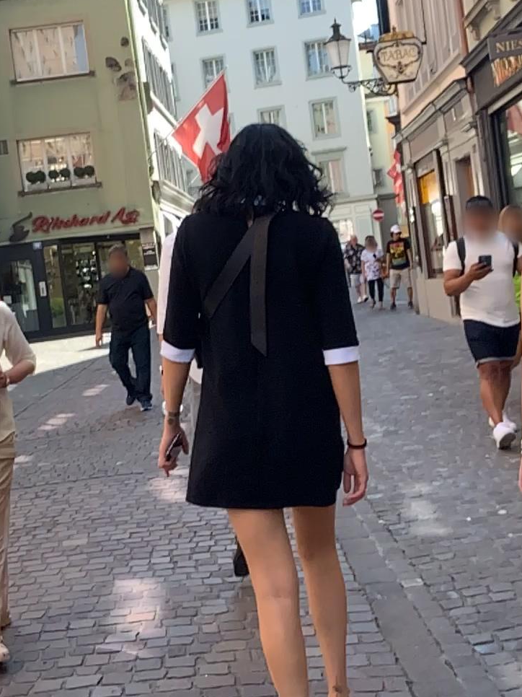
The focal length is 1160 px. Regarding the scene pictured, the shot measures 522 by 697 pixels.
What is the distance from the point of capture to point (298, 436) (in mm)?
2885

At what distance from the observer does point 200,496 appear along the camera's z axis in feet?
9.54

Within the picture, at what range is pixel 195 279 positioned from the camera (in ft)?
9.87

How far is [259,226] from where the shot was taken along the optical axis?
286 cm

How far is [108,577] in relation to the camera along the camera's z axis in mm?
5002

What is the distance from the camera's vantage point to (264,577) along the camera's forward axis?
2.96 meters

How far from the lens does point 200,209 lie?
2.98m

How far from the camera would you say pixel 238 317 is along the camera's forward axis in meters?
2.88
